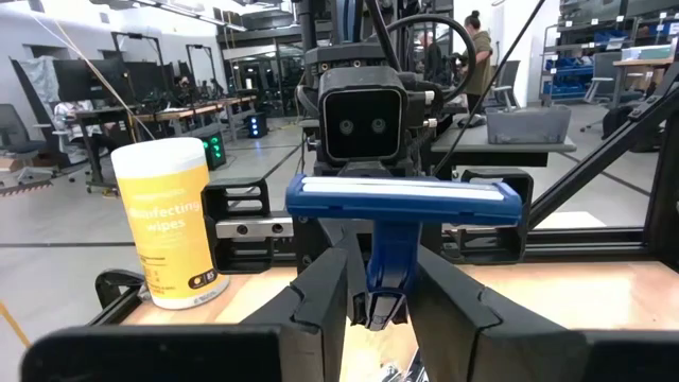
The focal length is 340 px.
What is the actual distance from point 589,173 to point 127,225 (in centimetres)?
348.7

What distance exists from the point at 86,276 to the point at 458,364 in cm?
287.0

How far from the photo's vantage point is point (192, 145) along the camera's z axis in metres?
0.44

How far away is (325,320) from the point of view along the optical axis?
0.202 ft

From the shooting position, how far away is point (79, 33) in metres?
4.41

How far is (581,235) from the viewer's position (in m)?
0.51

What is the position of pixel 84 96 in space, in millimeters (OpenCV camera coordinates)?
(-2819, -1076, 3716)

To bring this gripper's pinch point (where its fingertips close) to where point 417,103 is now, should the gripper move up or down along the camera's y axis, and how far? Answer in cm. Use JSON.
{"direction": "up", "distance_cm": 7.2}

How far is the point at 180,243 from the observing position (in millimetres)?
429

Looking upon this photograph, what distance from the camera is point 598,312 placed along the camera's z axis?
1.268ft

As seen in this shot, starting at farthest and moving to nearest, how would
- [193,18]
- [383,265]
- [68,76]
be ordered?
[193,18]
[68,76]
[383,265]

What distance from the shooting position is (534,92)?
5.27m

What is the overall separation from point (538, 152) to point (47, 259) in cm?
327.4

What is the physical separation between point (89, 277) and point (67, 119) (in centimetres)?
254.8

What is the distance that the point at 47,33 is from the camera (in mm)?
4559

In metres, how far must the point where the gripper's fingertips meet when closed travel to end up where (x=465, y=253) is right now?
0.11

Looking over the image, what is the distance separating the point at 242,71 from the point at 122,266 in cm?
383.8

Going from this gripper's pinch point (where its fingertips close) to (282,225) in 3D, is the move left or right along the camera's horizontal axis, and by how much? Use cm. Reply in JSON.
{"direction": "left", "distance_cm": 4.4}

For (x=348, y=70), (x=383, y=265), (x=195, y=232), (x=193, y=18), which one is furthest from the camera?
(x=193, y=18)

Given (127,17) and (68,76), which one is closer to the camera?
(68,76)

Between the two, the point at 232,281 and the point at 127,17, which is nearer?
the point at 232,281

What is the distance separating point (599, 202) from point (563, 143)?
2295mm

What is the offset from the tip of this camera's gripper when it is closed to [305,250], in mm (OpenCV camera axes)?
(-30, 11, 74)

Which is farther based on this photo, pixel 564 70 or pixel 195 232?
pixel 564 70

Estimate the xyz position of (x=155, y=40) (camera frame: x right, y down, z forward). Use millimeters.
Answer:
(-2554, -2100, 4655)

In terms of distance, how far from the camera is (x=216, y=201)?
0.20 metres

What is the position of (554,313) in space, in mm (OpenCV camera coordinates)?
(243, 137, 391)
